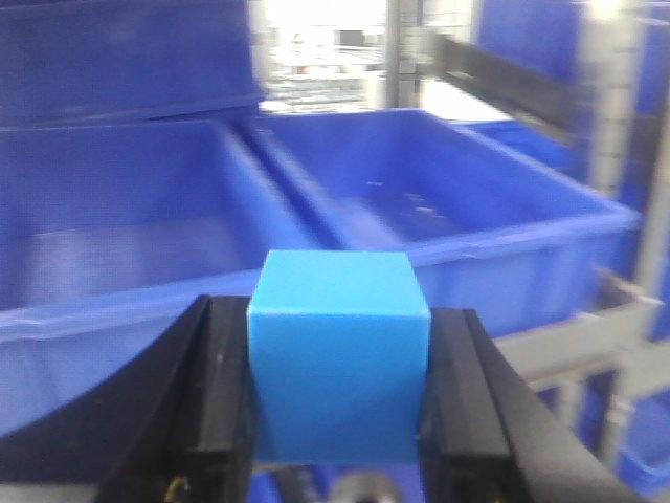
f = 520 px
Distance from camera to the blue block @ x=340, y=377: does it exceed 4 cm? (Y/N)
Y

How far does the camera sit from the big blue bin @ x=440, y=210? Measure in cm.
93.1 cm

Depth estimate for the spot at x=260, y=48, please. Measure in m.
0.825 m

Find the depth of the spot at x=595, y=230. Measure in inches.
22.8 in

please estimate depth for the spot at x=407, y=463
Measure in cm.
11.0 cm

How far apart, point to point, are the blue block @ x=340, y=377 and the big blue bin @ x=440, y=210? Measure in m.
0.858 m

